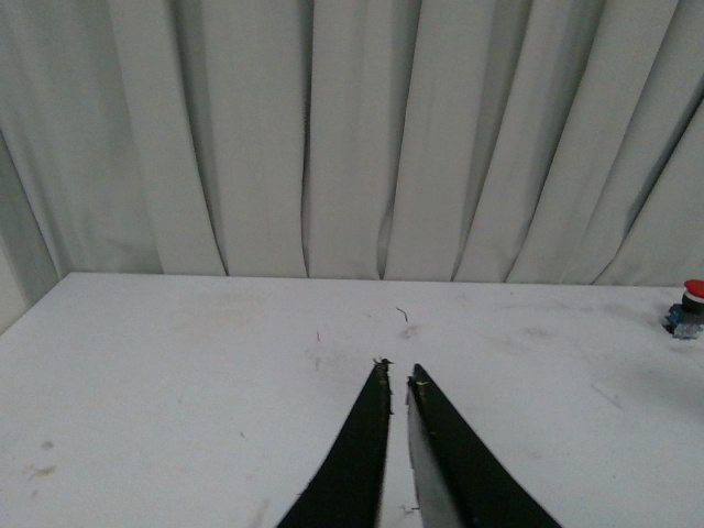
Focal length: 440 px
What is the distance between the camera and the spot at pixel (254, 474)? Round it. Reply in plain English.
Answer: Roughly 0.40 metres.
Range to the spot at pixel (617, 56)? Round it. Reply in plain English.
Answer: Its depth is about 0.47 metres.
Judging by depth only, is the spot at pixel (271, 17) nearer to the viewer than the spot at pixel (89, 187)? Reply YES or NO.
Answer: YES
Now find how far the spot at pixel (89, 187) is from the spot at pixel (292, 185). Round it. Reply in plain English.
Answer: About 0.27 metres.
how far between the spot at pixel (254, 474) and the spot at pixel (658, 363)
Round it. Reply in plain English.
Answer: Around 0.50 metres, point to point.
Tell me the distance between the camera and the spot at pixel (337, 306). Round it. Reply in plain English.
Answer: I'd say 0.62 metres.
